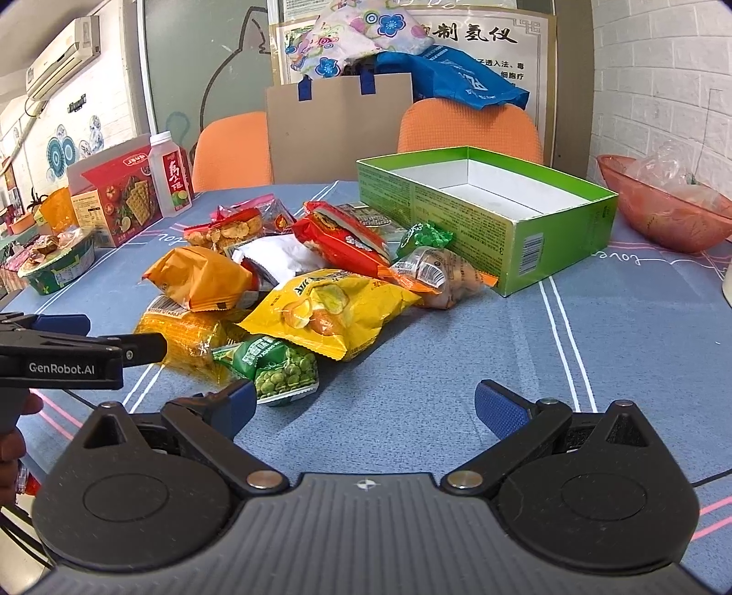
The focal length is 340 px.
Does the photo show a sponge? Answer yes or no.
No.
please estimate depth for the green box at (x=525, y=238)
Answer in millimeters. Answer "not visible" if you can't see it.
249 millimeters.
